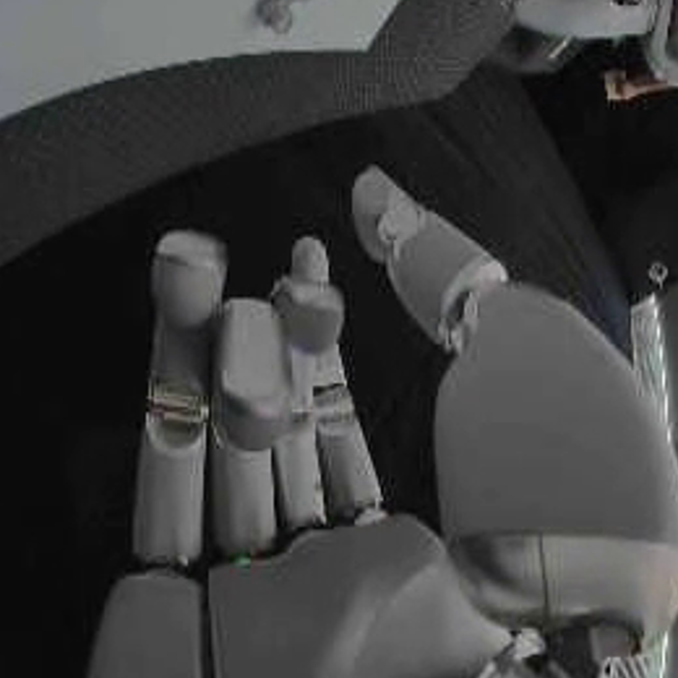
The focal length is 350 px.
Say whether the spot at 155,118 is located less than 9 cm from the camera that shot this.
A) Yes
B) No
B
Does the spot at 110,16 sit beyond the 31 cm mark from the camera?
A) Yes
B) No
B
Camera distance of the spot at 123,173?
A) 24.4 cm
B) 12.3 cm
A
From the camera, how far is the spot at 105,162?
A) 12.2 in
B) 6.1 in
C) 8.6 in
C
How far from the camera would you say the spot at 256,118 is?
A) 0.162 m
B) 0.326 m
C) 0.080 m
B
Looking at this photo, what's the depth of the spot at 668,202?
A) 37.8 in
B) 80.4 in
B
